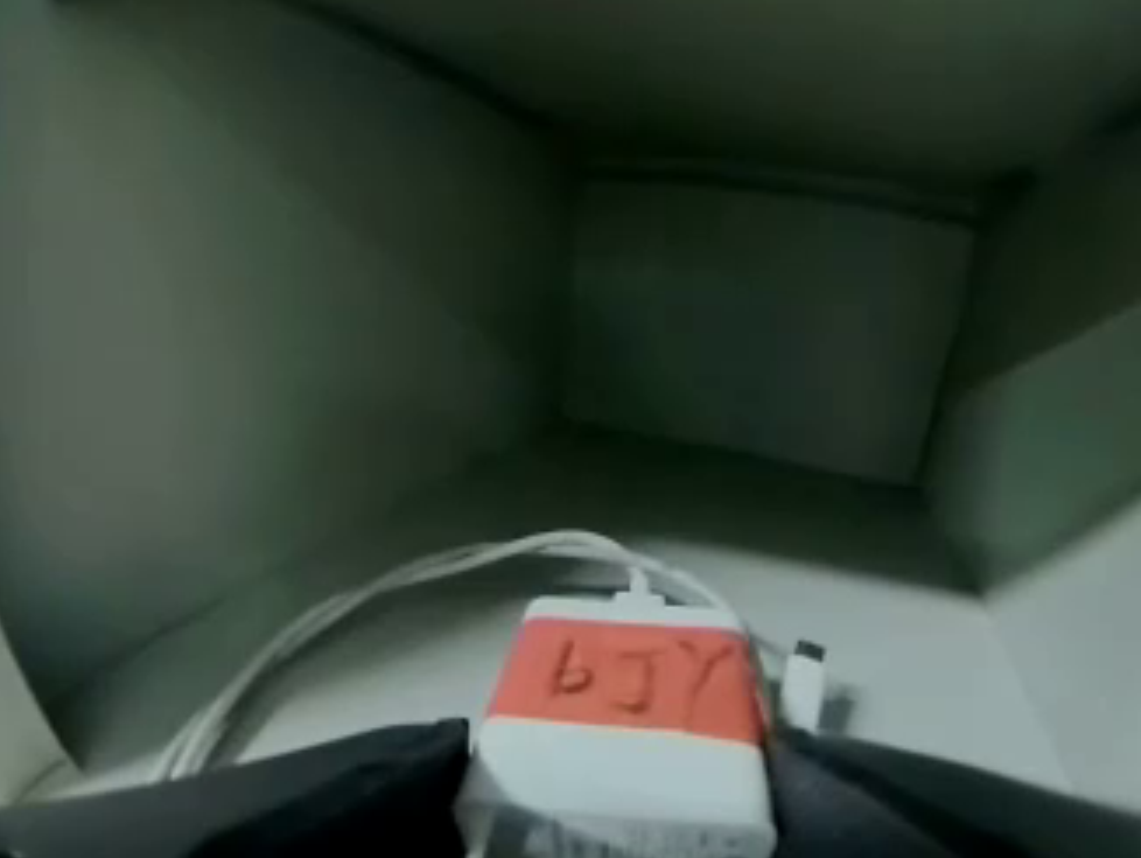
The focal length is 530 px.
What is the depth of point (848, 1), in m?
0.122
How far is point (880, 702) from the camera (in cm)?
16.5
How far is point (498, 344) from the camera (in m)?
0.327
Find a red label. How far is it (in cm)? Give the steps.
Location: (603, 674)
Opposite edges: (510, 661), (753, 689)
Size in pixels = √((753 − 510)² + (689 − 661)²) = 245 px
Real size ≈ 5.0 cm
Depth = focal length × real size / size in pixels = 530 × 5.0 / 245 = 10.8 cm
